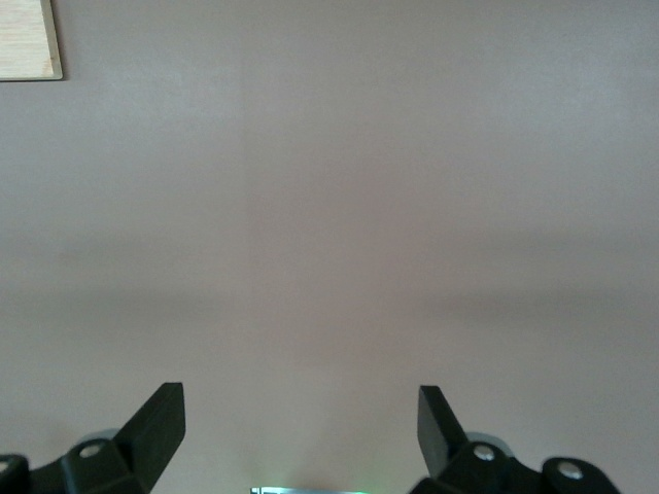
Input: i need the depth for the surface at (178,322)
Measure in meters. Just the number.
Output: 0.583
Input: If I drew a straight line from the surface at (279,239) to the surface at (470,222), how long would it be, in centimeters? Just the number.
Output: 25.3
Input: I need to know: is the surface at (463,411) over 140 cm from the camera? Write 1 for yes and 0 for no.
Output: 0
